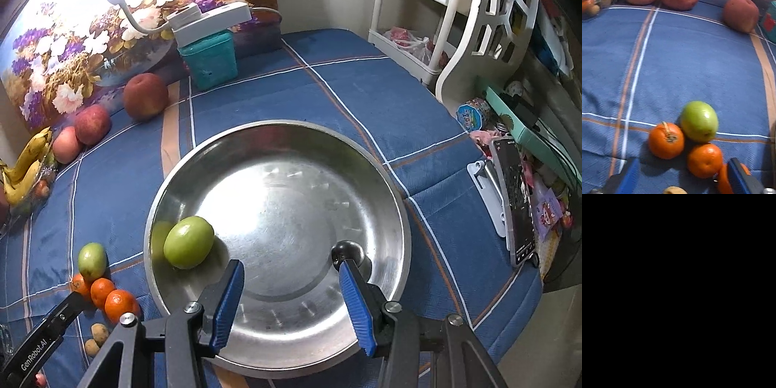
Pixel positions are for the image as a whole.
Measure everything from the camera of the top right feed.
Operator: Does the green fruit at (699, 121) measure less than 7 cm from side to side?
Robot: yes
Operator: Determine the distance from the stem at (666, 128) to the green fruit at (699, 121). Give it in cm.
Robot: about 3.1 cm
